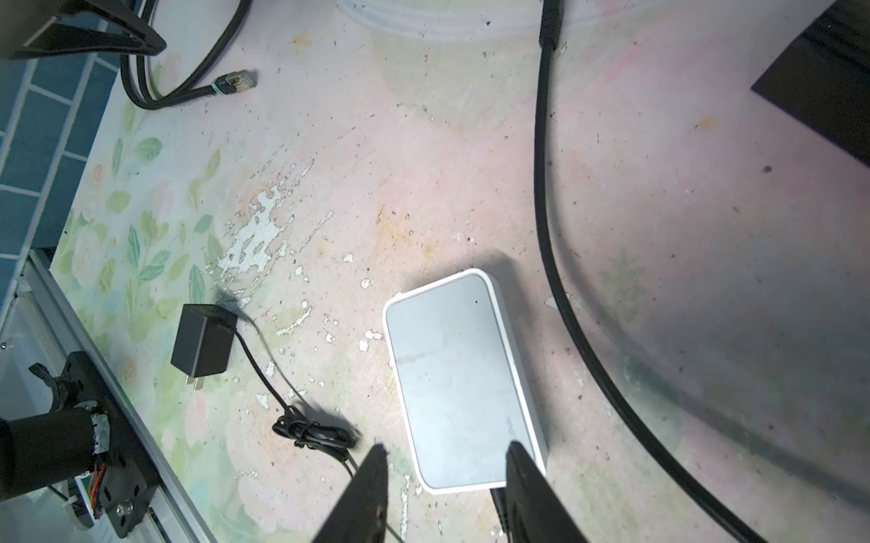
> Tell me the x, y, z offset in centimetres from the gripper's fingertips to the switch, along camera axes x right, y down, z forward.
(1.3, -0.4, 6.9)
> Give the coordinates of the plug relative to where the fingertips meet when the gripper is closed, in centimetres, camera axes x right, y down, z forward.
(-18.3, -22.2, 18.3)
